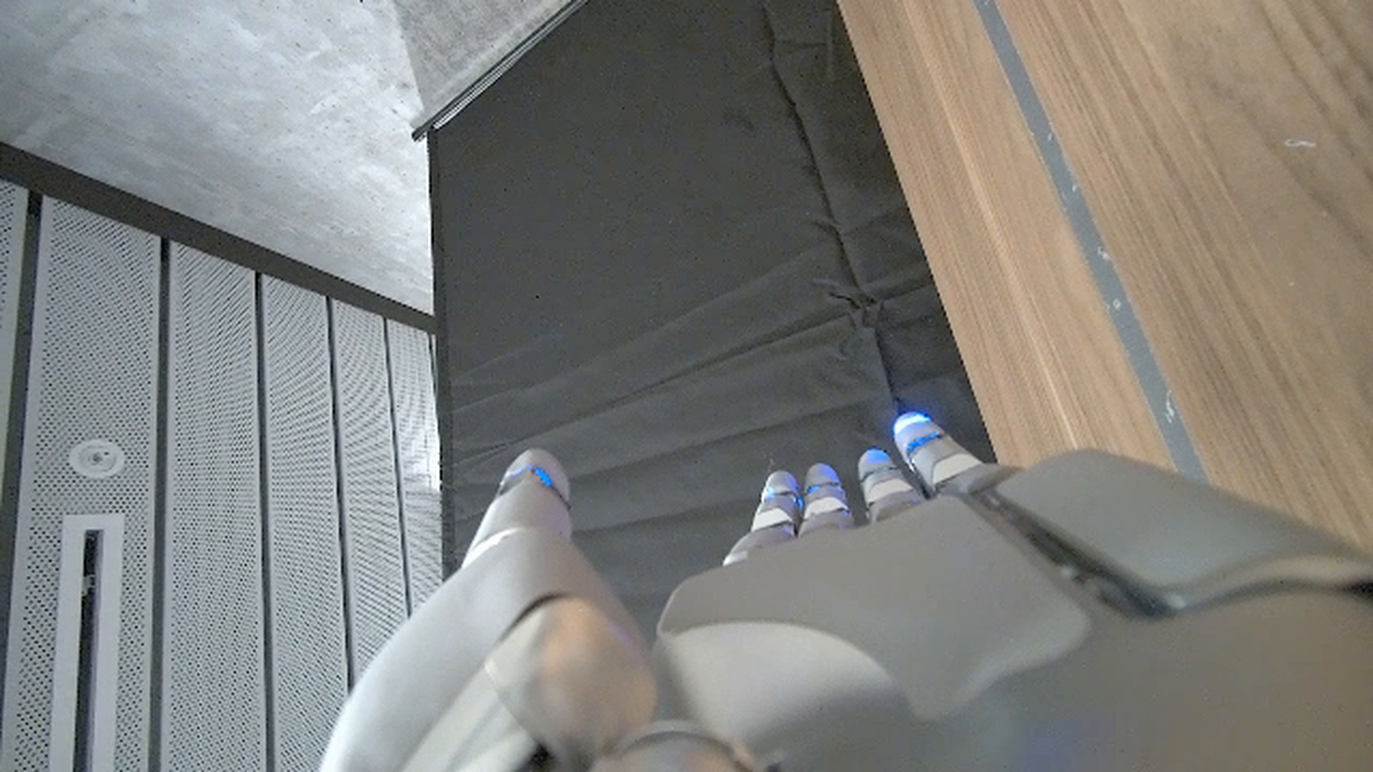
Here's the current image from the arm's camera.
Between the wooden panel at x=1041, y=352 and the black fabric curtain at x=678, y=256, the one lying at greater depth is the black fabric curtain.
